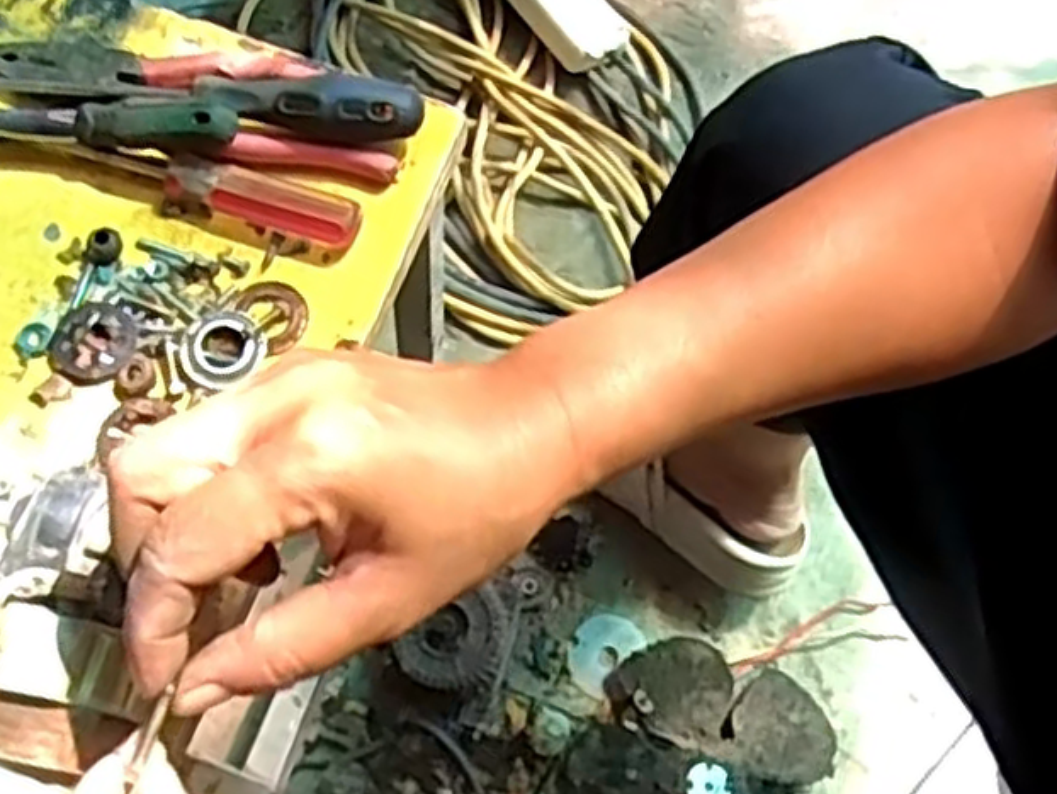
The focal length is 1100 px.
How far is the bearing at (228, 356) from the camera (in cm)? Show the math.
Opposite edges: (179, 351), (267, 351)
True size ≈ 3.6 cm
Apparent size = 267 - 179 = 88 px
Distance = focal length × true size / apparent size = 1100 × 3.6 / 88 = 45.0 cm
